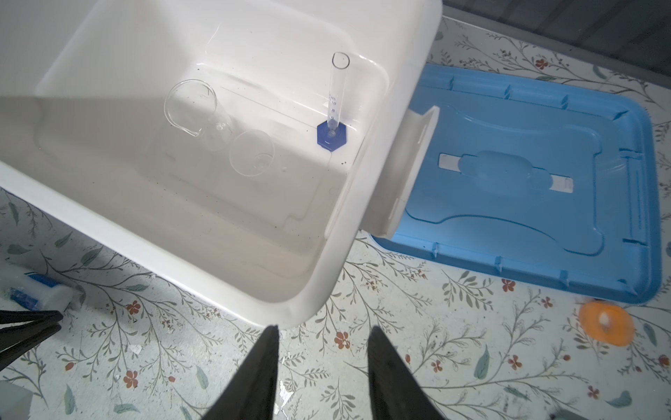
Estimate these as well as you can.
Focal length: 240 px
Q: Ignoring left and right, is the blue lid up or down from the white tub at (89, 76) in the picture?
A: down
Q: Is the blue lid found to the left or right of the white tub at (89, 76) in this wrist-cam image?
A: right
